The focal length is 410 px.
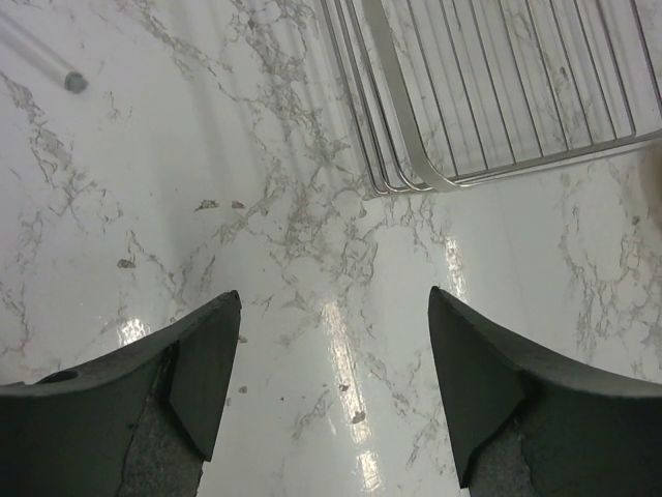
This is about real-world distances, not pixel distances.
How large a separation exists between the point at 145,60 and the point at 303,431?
0.896 ft

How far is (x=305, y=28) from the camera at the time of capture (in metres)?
0.307

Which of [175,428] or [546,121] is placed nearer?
[175,428]

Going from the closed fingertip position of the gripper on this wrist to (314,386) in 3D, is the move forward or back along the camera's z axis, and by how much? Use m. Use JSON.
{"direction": "forward", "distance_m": 0.135}

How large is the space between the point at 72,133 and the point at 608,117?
0.467 m

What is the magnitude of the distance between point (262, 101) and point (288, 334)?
167mm

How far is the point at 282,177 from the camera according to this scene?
291 mm

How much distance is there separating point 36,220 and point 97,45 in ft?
0.391

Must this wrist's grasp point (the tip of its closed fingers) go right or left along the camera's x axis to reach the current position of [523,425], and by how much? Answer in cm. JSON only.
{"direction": "right", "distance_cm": 3.6}

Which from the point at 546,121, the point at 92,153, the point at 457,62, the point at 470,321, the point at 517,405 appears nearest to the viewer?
the point at 517,405

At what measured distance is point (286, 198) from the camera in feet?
0.952

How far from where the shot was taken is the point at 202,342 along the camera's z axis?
0.108m

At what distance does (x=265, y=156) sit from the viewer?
0.288 metres

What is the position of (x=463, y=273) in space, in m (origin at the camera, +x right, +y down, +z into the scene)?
(0.104, 0.020, 0.332)

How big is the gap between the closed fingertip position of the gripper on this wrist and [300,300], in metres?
0.140

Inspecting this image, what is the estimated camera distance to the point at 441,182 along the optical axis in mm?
202

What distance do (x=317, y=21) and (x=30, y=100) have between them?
203 millimetres

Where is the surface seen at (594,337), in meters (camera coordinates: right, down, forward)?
(0.238, 0.081, 0.371)

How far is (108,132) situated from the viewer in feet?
0.843

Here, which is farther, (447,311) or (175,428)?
(447,311)

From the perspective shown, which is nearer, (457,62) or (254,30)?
(254,30)

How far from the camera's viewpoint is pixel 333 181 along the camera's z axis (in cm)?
30.3

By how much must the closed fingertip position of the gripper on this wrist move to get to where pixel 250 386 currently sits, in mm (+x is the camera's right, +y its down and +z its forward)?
(-56, 73, 121)

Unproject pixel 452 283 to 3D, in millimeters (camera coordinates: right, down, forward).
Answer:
(93, 27, 328)

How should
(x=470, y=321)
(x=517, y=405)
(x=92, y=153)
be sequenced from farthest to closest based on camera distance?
(x=92, y=153)
(x=470, y=321)
(x=517, y=405)

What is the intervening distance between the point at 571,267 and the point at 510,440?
0.344m

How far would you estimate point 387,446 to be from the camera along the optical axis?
0.297 metres
